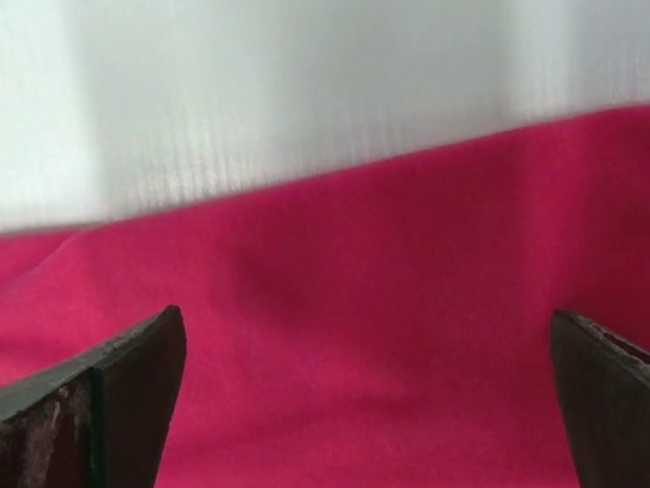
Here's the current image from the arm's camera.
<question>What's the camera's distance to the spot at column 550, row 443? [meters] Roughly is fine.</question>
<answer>0.15 m.</answer>
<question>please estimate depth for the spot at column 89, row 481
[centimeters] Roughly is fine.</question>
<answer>10 cm.</answer>
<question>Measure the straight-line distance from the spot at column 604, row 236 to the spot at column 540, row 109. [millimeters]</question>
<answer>33 mm.</answer>
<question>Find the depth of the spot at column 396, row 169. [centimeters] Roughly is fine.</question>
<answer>15 cm.</answer>
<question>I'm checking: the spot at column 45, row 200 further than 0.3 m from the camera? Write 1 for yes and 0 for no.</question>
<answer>0</answer>
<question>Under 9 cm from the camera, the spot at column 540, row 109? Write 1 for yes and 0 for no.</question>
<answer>0</answer>
